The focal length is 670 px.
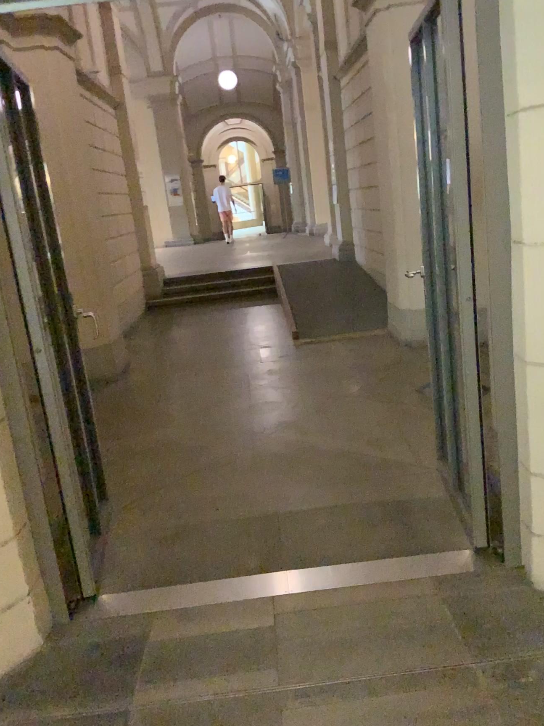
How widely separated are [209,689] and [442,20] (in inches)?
93.1

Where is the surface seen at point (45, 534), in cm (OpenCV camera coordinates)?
(-83, 63, 249)

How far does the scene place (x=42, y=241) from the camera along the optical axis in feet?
8.71

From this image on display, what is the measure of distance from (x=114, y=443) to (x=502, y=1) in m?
3.37

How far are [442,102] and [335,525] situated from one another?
1.81 meters

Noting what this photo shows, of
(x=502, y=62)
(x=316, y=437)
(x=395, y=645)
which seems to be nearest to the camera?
(x=502, y=62)

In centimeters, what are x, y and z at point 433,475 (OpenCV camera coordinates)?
(81, 57, 340)

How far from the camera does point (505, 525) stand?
254 cm

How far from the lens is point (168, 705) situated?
2.07 meters

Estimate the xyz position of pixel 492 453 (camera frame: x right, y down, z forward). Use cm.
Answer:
(82, 34, 251)

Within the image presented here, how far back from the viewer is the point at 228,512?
3263 mm

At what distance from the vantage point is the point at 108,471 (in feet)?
12.8

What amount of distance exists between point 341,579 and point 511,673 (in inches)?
28.7

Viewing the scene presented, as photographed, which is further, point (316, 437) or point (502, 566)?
point (316, 437)

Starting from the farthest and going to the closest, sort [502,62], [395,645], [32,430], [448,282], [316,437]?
1. [316,437]
2. [448,282]
3. [32,430]
4. [395,645]
5. [502,62]

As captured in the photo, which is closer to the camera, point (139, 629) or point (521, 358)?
point (521, 358)

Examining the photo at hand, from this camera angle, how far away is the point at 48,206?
2.89m

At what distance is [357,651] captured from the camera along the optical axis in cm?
220

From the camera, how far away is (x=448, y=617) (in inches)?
91.1

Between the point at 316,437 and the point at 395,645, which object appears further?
the point at 316,437

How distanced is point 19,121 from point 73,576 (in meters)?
1.73

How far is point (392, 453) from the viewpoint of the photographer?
3768 mm

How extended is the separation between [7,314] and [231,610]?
52.6 inches
